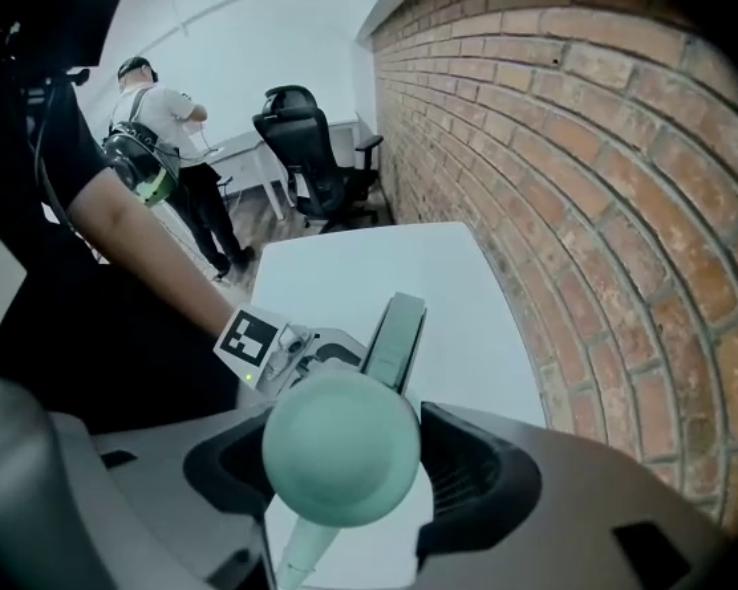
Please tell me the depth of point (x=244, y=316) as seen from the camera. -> Estimated at 8.1 inches.
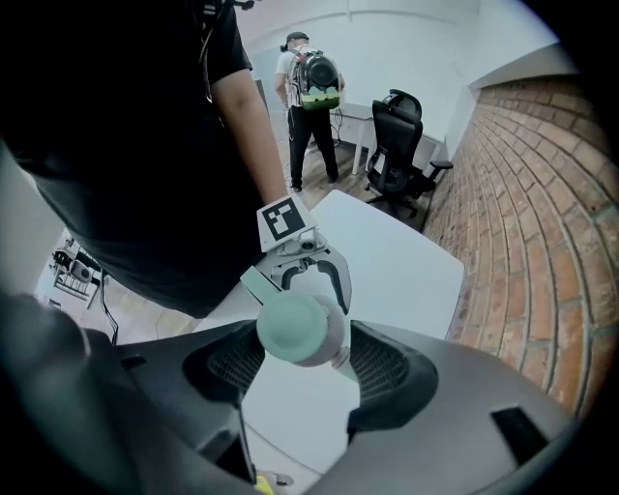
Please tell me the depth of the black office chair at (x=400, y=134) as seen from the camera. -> Estimated at 27.6 inches.
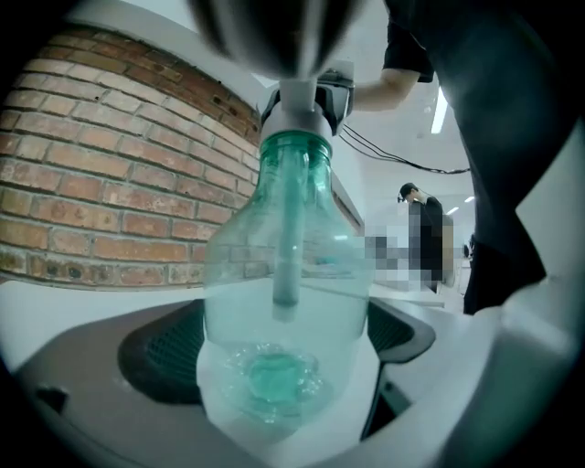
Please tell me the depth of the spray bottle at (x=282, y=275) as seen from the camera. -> Estimated at 2.8 inches.
